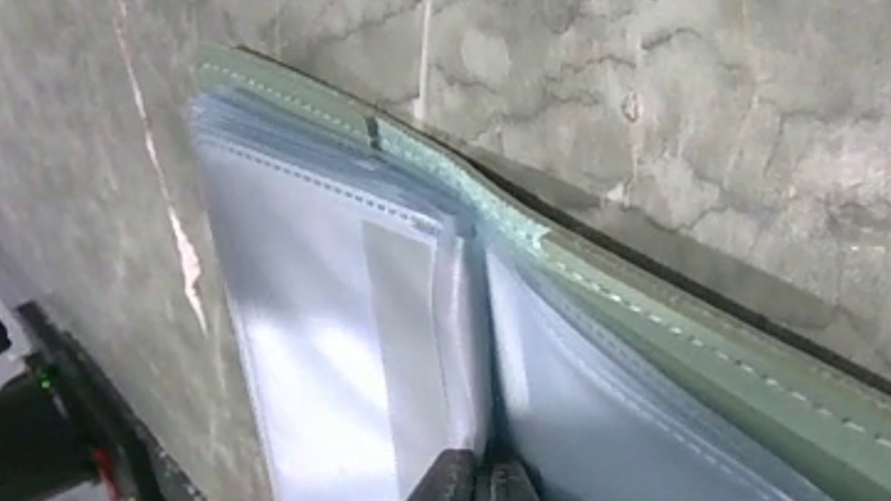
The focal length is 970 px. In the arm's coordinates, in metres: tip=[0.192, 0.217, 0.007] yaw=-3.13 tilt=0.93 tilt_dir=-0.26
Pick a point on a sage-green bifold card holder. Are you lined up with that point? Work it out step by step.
Sage-green bifold card holder: pixel (420, 319)
Where the gripper would land if it went straight down: (515, 454)
Offset right in the image ~ -0.016 m
Offset up in the image ~ 0.019 m
Image right, in the arm's axes = (cos(yaw), sin(yaw)) = (cos(-3.13), sin(-3.13)) = (-1.000, -0.012)
Image up, in the arm's axes = (-sin(yaw), cos(yaw)) = (0.012, -1.000)
Move = offset right * image right + offset up * image up = -0.016 * (-1.000, -0.012) + 0.019 * (0.012, -1.000) = (0.016, -0.019) m
Target = tip + move = (0.192, 0.217) + (0.016, -0.019) = (0.208, 0.198) m
Distance to move = sqrt(0.016**2 + (-0.019)**2) = 0.025 m
Lined up (within 0.02 m)? 0.025 >= 0.02, so no
